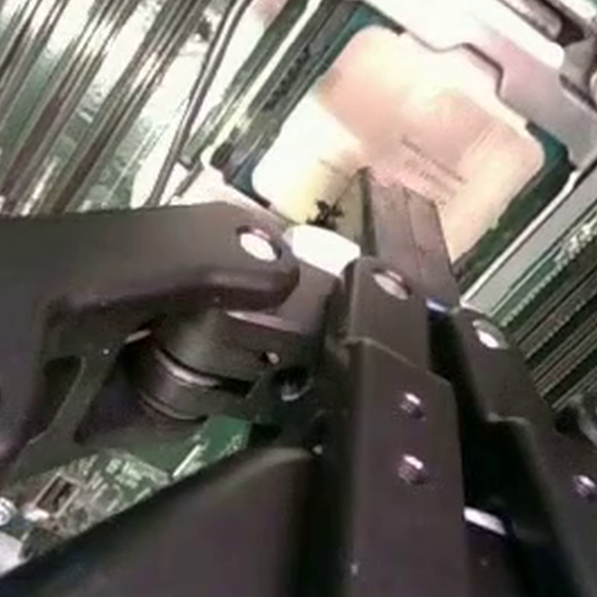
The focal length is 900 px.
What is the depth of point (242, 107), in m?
0.16
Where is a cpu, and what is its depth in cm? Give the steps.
Location: (451, 113)
Endpoints: (316, 86), (489, 229)
Apparent size = √((489 − 316)² + (229 − 86)²) = 224 px
Physical size ≈ 4.3 cm
Depth = focal length × physical size ÷ apparent size = 900 × 4.3 ÷ 224 = 17.3 cm
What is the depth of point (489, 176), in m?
0.17
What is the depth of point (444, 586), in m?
0.07
